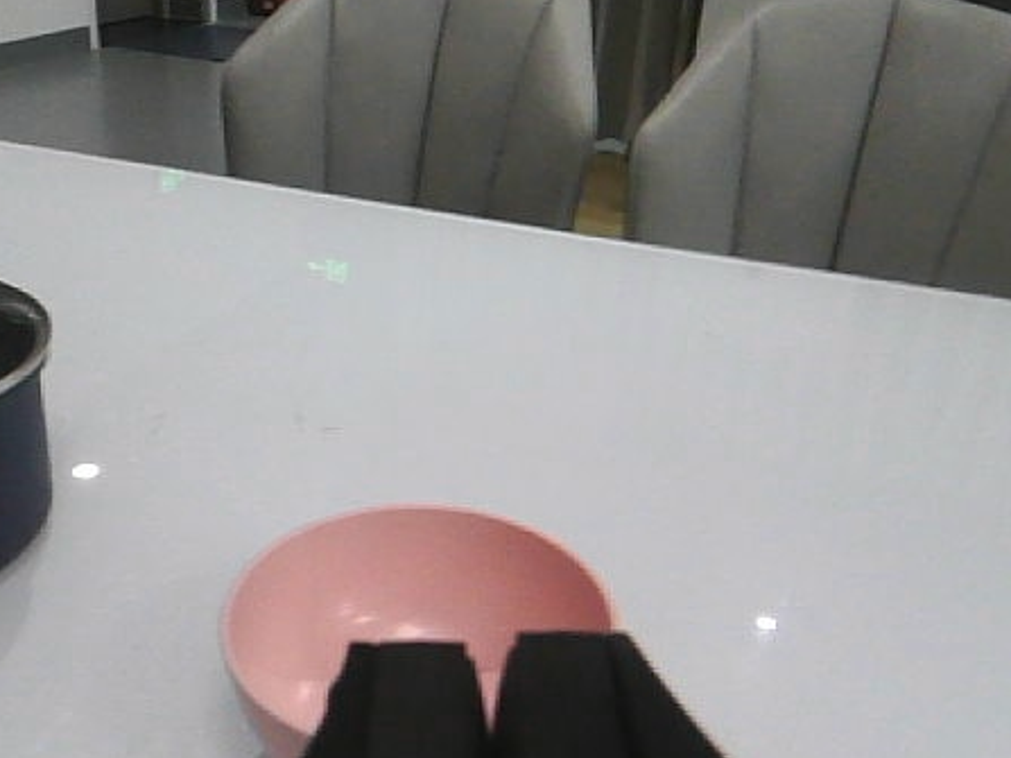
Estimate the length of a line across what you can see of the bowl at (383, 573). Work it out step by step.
Physical size: about 13.6 cm
Opposite edges: (230, 665), (585, 566)
Apparent size = sqrt((585 - 230)^2 + (665 - 566)^2) = 369 px
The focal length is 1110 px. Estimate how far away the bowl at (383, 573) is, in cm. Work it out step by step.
Depth = focal length * physical size / apparent size = 1110 * 13.6 / 369 = 40.9 cm
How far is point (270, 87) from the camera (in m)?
1.38
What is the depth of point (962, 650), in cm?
47.5
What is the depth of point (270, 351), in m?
0.69
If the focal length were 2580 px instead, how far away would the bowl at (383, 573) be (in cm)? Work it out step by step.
Depth = focal length * physical size / apparent size = 2580 * 13.6 / 369 = 95.1 cm
